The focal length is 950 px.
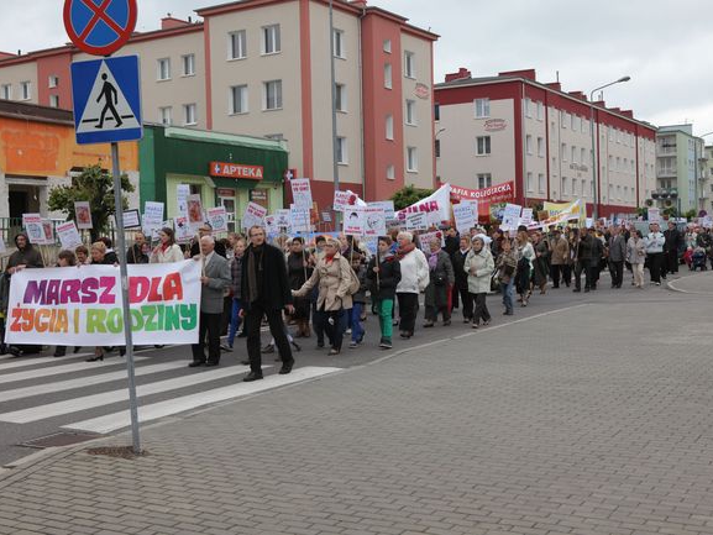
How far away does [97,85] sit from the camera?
6.97 m

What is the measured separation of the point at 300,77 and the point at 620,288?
23.4 meters

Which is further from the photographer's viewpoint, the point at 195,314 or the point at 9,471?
the point at 195,314

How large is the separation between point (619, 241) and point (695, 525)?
22367 millimetres

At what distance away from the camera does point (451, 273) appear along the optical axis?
56.2ft

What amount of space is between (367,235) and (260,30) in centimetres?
3167

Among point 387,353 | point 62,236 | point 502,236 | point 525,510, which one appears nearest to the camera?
point 525,510

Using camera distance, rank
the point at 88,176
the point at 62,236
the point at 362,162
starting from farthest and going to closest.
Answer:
the point at 362,162, the point at 88,176, the point at 62,236

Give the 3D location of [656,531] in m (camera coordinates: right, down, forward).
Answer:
(1.58, 1.39, 5.02)

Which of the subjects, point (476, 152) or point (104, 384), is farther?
point (476, 152)

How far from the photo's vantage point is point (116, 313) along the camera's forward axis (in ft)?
43.2

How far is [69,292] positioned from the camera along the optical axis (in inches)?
540

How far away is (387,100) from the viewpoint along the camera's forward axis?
165 feet

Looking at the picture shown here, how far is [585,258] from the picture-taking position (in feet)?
86.0

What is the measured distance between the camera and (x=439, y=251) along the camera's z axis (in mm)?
17591

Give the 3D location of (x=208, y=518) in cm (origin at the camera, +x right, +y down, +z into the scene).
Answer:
(-85, 144, 547)

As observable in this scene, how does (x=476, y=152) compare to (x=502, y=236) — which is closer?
(x=502, y=236)

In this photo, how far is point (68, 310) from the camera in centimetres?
1369

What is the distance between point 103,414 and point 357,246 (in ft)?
30.1

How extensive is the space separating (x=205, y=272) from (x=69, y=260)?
2806 mm

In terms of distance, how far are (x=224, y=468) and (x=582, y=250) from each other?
21.1 metres

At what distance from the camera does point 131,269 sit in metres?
13.2

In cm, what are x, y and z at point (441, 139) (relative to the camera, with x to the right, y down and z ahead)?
(626, -943, 6993)
